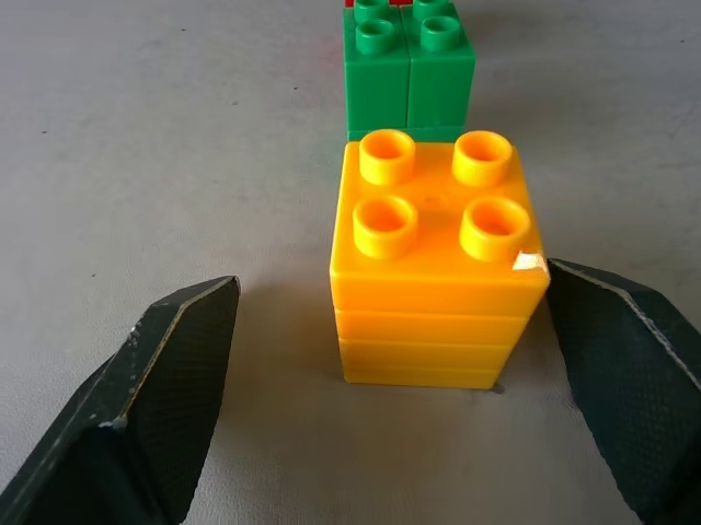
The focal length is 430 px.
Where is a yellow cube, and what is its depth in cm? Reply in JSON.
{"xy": [438, 260], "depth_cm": 6.7}
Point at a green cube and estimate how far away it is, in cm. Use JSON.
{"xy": [410, 65], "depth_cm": 10.7}
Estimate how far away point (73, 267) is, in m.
0.112
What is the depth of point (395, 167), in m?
0.077
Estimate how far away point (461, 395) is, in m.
0.090
